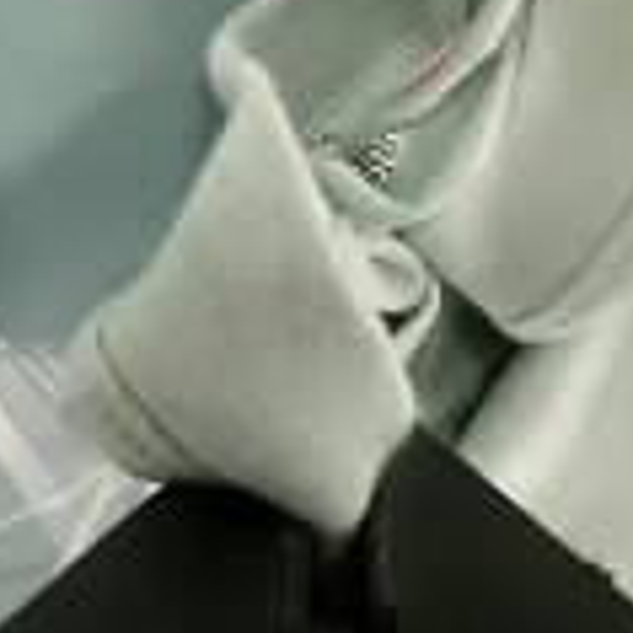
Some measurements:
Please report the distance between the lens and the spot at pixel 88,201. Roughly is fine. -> about 16 cm
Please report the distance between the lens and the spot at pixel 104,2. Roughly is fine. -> about 15 cm
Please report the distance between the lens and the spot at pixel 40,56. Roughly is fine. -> about 14 cm
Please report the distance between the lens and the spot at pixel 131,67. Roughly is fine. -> about 15 cm
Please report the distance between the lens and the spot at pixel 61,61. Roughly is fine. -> about 15 cm
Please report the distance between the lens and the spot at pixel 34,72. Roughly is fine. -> about 14 cm
